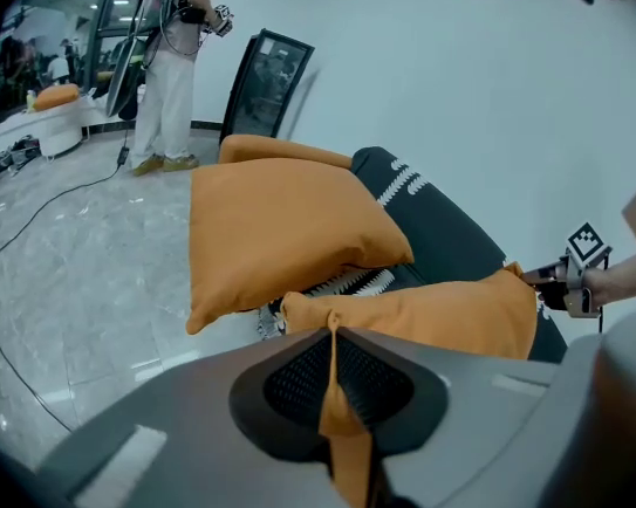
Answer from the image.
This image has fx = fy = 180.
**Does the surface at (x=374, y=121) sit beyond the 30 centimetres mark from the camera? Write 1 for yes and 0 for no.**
1

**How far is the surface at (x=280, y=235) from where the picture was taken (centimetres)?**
28.0 centimetres

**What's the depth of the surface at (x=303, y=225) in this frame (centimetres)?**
30.1 centimetres

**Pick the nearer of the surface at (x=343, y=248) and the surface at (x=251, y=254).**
the surface at (x=251, y=254)

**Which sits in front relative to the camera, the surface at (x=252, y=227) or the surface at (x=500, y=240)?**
the surface at (x=252, y=227)

